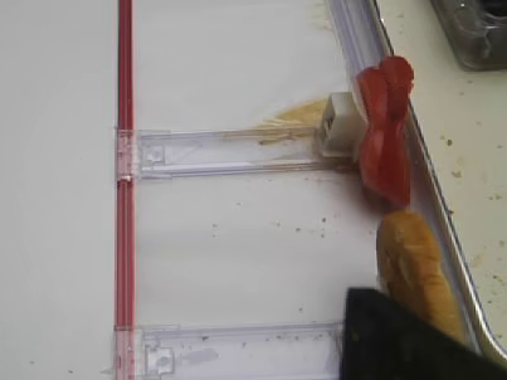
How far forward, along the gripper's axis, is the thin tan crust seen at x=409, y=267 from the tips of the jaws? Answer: The thin tan crust seen at x=409, y=267 is 13.2 cm ahead.
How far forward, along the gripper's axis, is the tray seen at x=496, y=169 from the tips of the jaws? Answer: The tray seen at x=496, y=169 is 26.2 cm ahead.
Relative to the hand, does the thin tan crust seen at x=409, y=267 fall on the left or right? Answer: Right, I think.
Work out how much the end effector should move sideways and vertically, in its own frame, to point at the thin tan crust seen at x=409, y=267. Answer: To line the gripper up with the thin tan crust seen at x=409, y=267 in its own frame, it should move 10.6 cm right and 5.7 cm down.
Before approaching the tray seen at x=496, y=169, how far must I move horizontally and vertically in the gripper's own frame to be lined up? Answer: Aligning the claw with the tray seen at x=496, y=169 in the gripper frame takes 21.0 cm right and 5.9 cm down.
